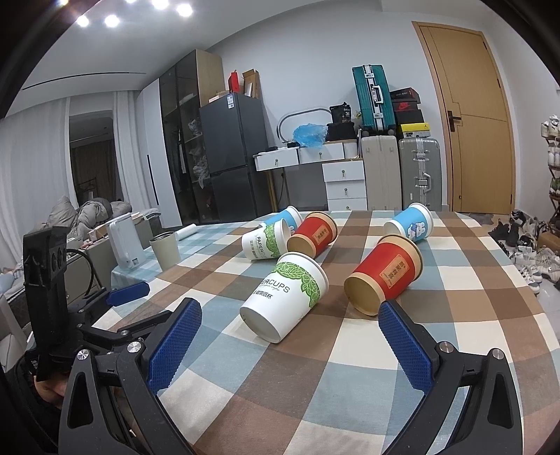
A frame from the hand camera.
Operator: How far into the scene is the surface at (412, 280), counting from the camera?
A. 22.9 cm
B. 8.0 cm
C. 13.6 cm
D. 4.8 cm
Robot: A. 22.9 cm
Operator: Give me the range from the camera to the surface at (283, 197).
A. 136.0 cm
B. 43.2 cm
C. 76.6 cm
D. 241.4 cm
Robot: D. 241.4 cm
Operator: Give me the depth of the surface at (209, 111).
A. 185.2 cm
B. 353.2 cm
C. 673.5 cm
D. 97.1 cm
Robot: A. 185.2 cm
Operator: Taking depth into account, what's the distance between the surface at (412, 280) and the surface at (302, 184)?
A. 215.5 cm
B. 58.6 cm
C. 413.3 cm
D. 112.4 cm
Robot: A. 215.5 cm
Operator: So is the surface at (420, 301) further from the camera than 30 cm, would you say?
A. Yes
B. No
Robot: B. No
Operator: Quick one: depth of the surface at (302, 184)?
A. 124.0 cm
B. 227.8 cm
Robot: B. 227.8 cm
